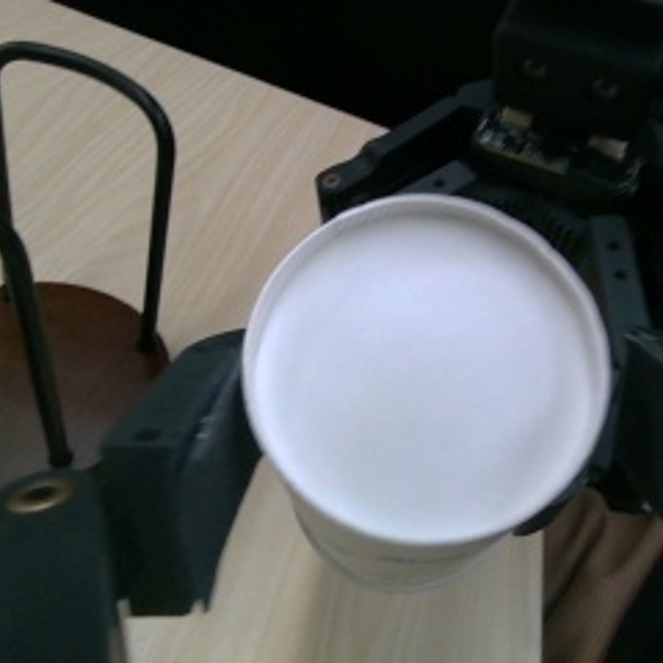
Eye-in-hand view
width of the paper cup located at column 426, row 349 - 53 mm.
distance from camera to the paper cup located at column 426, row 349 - 98 mm.
